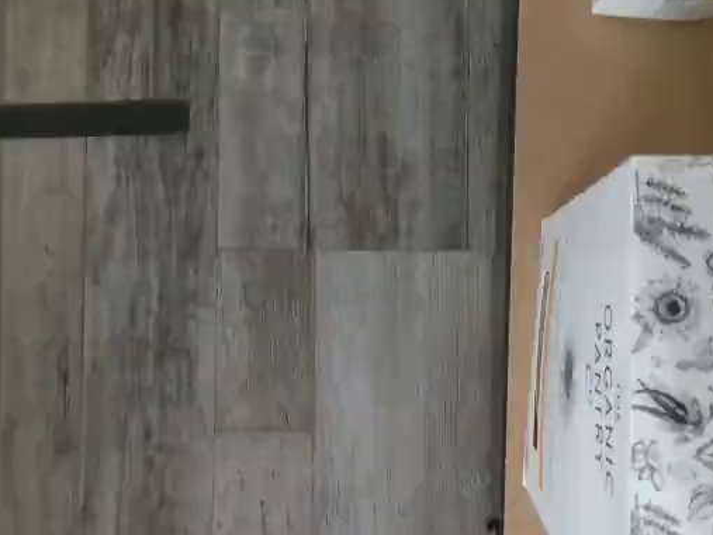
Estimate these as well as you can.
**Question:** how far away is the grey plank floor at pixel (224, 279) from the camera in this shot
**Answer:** Roughly 46.2 cm from the viewpoint.

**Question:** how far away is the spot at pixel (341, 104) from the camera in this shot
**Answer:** Roughly 46.2 cm from the viewpoint.

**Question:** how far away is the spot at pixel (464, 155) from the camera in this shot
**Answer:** Roughly 45.6 cm from the viewpoint.

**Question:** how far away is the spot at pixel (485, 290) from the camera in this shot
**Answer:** Roughly 45.0 cm from the viewpoint.

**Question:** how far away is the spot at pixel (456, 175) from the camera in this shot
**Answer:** Roughly 45.5 cm from the viewpoint.

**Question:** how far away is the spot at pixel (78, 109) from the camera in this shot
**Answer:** Roughly 47.4 cm from the viewpoint.

